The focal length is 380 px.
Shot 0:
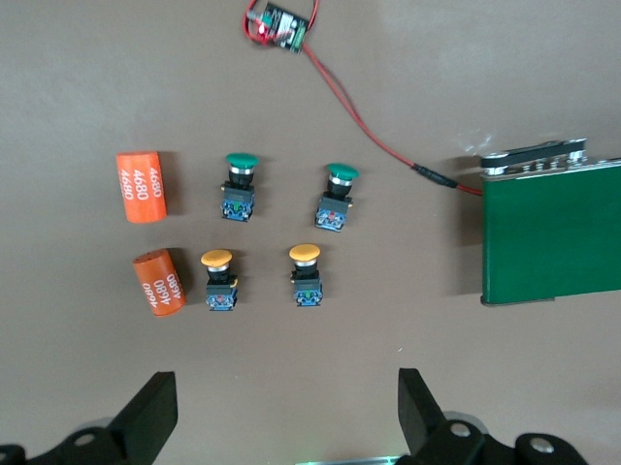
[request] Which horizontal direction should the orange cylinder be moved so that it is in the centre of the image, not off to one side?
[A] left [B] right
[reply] B
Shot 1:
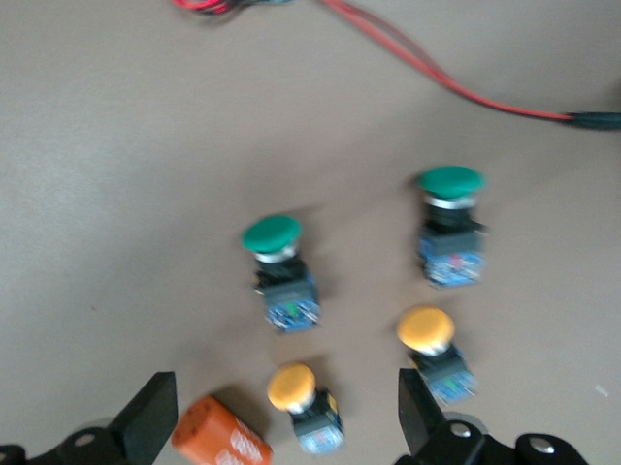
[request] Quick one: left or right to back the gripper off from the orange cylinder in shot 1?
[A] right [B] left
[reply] A
